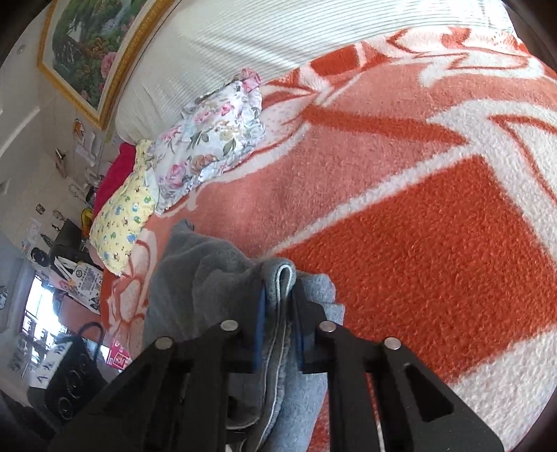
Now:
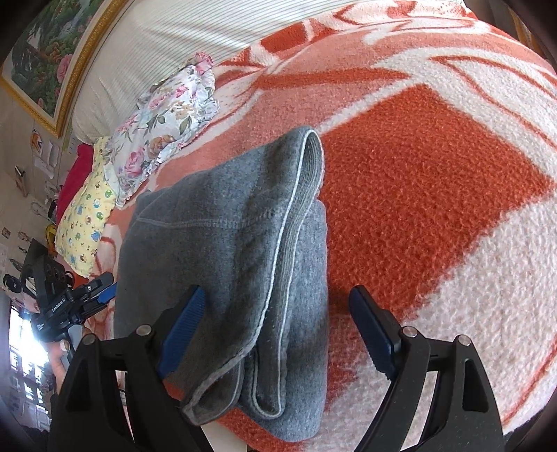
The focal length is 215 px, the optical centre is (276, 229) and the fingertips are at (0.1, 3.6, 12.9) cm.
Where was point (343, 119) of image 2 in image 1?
[391, 191]
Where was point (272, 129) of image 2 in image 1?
[316, 183]
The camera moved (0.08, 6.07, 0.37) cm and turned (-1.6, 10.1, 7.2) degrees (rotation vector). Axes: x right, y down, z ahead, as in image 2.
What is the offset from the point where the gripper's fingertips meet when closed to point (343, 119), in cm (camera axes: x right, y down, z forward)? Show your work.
Match in image 1: (391, 191)
Lens distortion: too large to triangulate
Depth ≈ 19.0 cm
Right of the camera ≈ 6.8 cm
Down from the camera ≈ -11.2 cm
Offset = (right, down, depth) - fingertips = (6.8, -11.2, 19.0) - (0.1, 3.6, 12.9) = (6.7, -14.8, 6.1) cm
Between the fingers? no
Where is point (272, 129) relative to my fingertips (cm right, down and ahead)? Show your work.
Match in image 1: (316, 183)
Lens distortion: too large to triangulate
Depth ≈ 25.3 cm
Right of the camera ≈ -0.6 cm
Down from the camera ≈ -12.7 cm
Offset = (right, down, depth) - fingertips = (-0.6, -12.7, 25.3) - (0.1, 3.6, 12.9) = (-0.7, -16.3, 12.4) cm
Between the fingers? no
